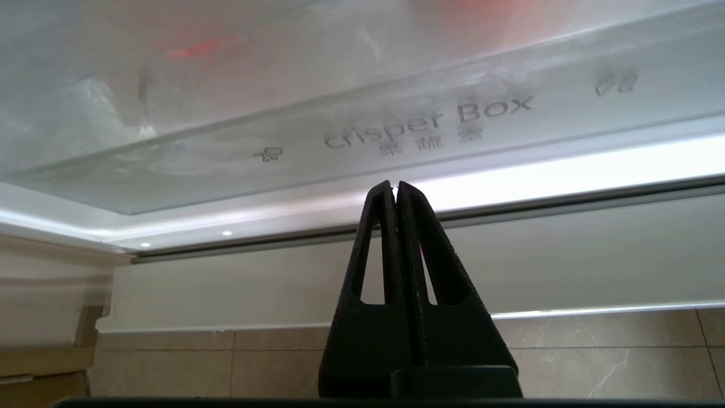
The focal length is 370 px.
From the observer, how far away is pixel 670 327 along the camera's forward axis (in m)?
0.799

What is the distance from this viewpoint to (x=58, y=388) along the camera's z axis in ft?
4.124

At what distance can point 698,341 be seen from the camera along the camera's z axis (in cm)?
77.7
